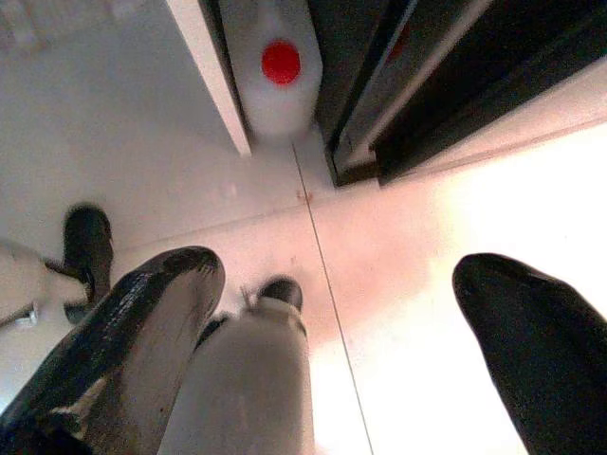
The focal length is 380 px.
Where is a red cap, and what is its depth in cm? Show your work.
Pixel: (276, 71)
Endpoints: (281, 39), (281, 86)
Size in pixels = 86 - 39 = 47 px
Actual size ~ 4.7 cm
Distance from the camera = focal length * actual size / size in pixels = 380 * 4.7 / 47 = 38.0 cm
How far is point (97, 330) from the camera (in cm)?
6.2
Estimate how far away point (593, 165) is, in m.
0.642
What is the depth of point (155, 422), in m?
0.070
